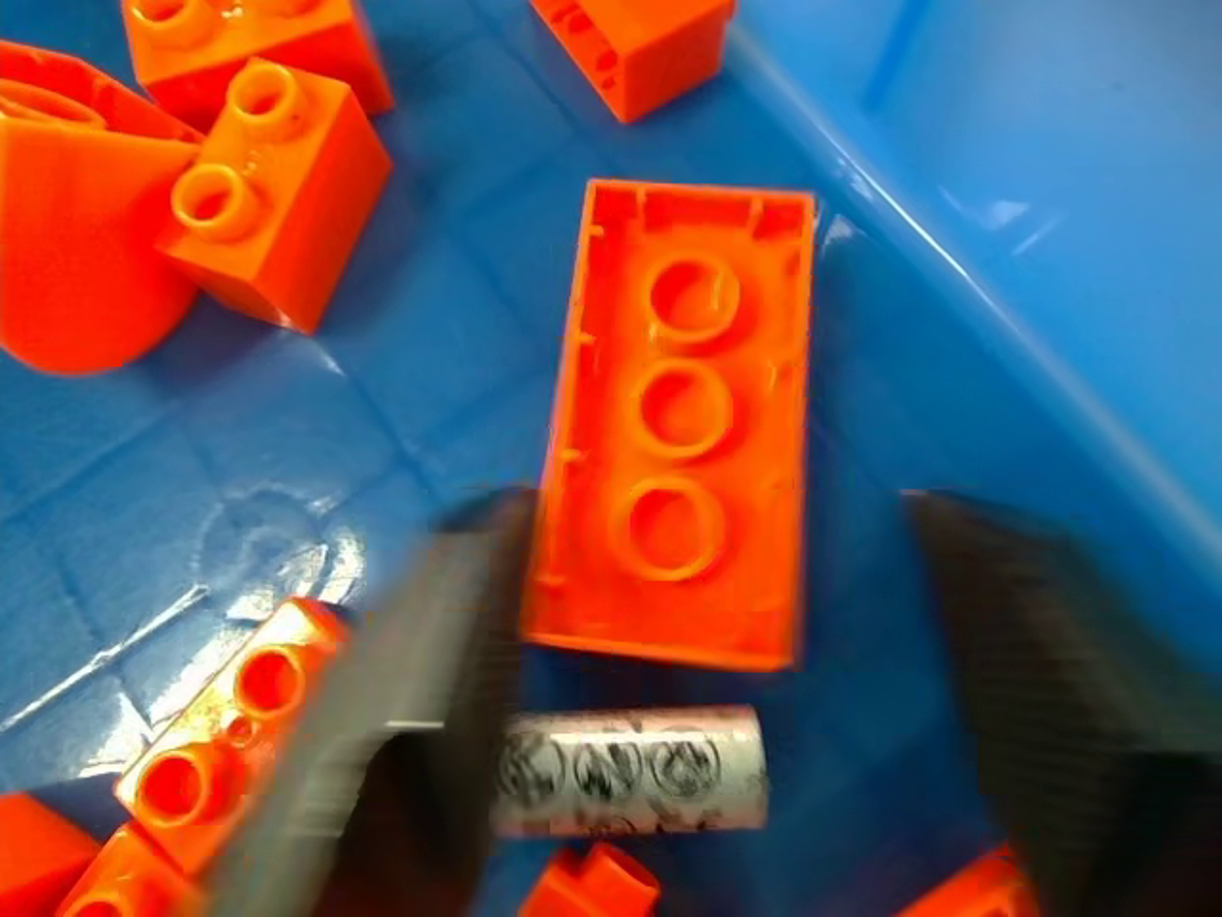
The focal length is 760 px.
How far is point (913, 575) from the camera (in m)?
0.103
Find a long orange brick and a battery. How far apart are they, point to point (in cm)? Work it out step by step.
Long orange brick: pixel (680, 503), depth ≈ 9.5 cm
Battery: pixel (629, 768), depth ≈ 8.9 cm
Gap in the image plane ≈ 3.2 cm
Depth gap = 9.5 - 8.9 = 0.6 cm
Total distance = √(gap in the image plane² + depth gap²) = √(3.2² + 0.6²) = 3.3 cm
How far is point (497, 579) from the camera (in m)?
0.075
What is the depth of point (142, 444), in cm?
12.0
